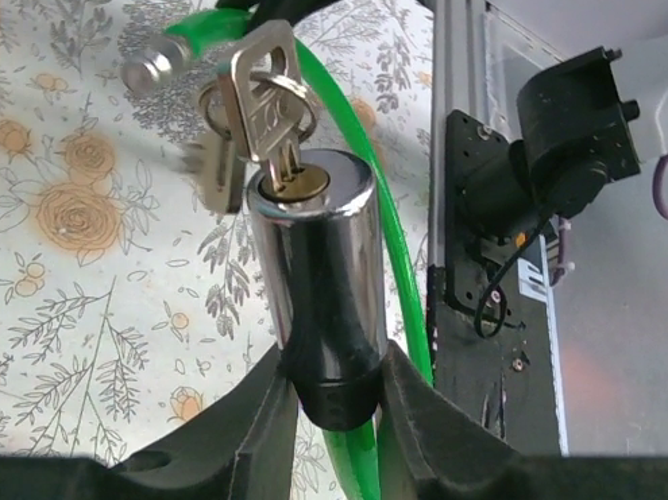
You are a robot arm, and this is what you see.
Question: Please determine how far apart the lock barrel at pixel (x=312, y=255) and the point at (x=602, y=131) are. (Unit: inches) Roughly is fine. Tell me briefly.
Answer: roughly 13 inches

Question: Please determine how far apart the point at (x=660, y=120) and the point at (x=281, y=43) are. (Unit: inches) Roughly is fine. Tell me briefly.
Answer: roughly 13 inches

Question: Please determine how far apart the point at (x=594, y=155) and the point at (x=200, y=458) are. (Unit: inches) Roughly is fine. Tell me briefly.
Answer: roughly 14 inches

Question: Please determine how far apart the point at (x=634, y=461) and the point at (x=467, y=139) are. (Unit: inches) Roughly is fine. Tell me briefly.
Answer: roughly 20 inches

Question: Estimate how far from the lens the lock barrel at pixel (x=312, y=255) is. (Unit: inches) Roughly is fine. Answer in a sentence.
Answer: It's roughly 4 inches from the lens.

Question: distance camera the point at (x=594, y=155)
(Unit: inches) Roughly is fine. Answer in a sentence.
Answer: It's 15 inches away.

